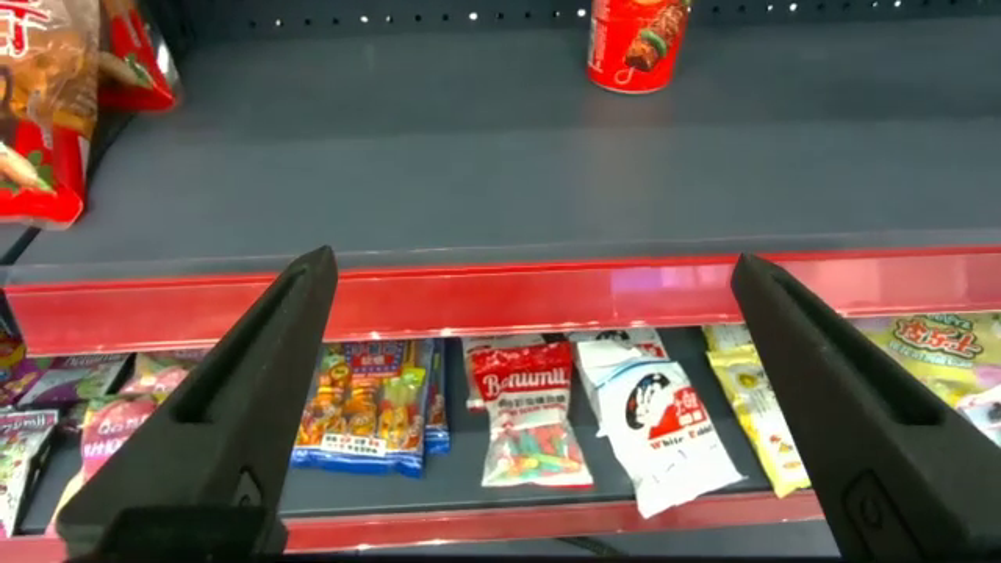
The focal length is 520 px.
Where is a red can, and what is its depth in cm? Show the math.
Pixel: (637, 25)
Edges: (590, 46), (679, 46)
Span in pixels = 679 - 590 = 89 px
True span ≈ 6.1 cm
Depth = focal length * true span / span in pixels = 520 * 6.1 / 89 = 35.6 cm
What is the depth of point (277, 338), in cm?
9.5
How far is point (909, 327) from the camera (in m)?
0.565
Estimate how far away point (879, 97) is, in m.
0.379
